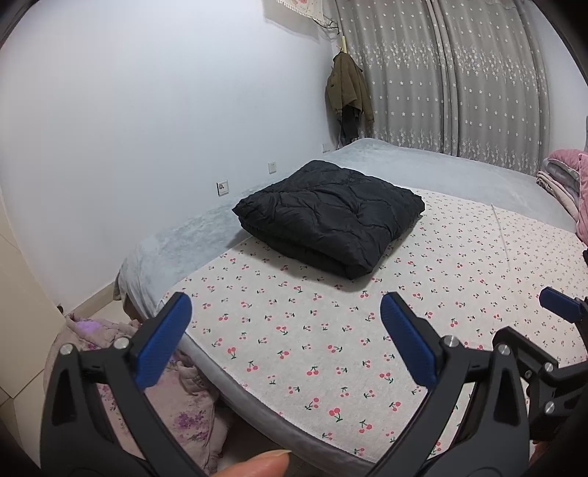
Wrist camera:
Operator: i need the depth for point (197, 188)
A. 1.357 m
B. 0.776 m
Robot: A. 1.357 m
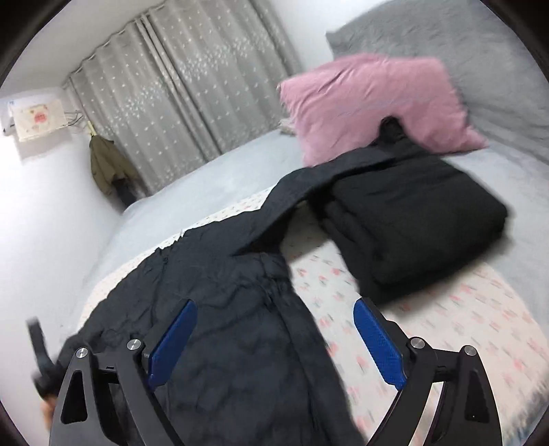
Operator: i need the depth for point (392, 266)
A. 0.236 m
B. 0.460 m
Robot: A. 0.236 m
